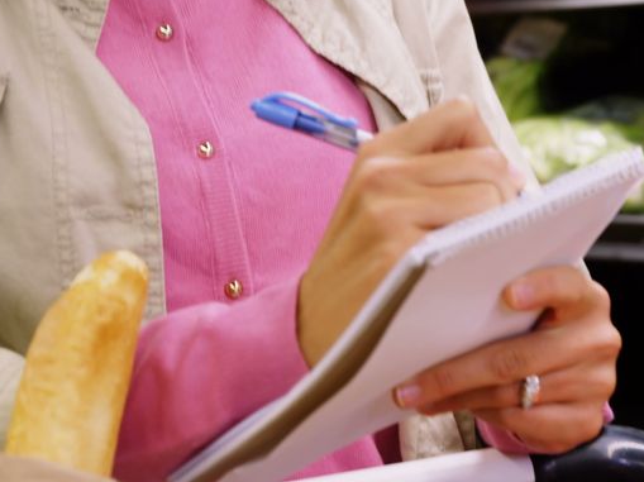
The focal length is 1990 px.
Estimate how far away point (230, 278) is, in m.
1.179
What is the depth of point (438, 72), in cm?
131.4
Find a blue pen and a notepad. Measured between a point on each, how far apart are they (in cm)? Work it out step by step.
Blue pen: pixel (310, 120), depth ≈ 93.2 cm
Notepad: pixel (414, 327), depth ≈ 86.0 cm
Offset across the image ≈ 10.4 cm
Depth offset = 93.2 - 86.0 = 7.2 cm
Straight-line distance = √(offset across the image² + depth offset²) = √(10.4² + 7.2²) = 12.6 cm
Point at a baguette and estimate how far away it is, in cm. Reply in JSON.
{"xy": [80, 367], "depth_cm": 87.0}
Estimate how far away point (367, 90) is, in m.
1.256
